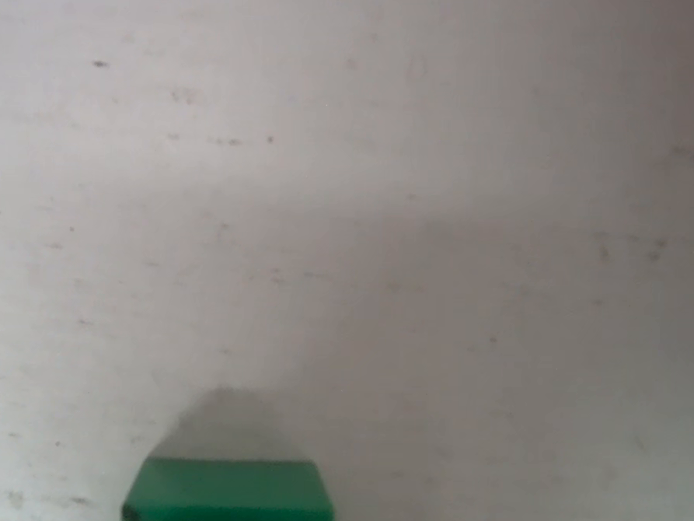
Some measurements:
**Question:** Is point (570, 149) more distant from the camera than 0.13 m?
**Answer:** nope

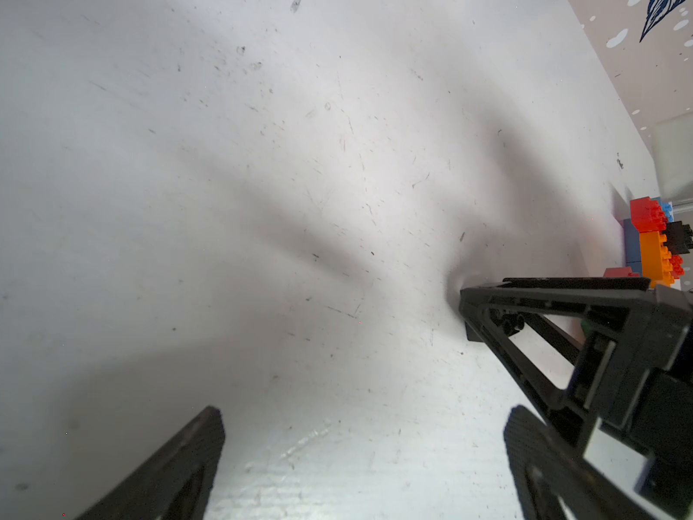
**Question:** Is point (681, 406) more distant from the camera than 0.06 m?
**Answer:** yep

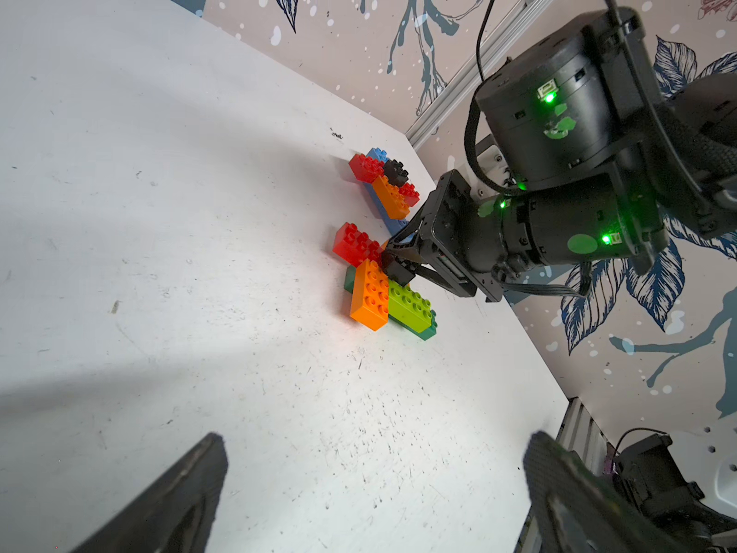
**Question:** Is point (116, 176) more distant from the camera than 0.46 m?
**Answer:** nope

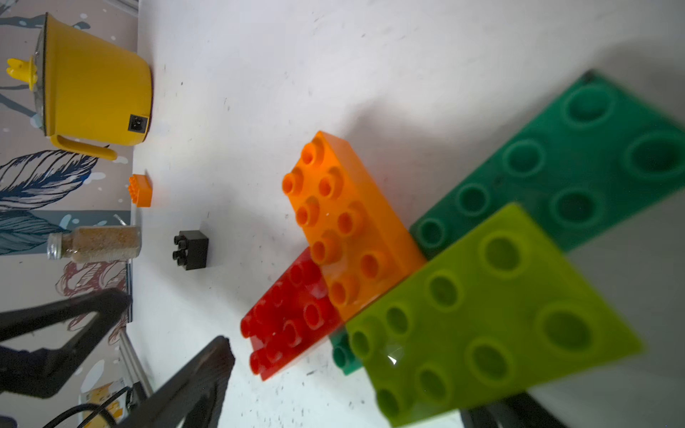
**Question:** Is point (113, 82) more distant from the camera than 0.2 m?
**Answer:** yep

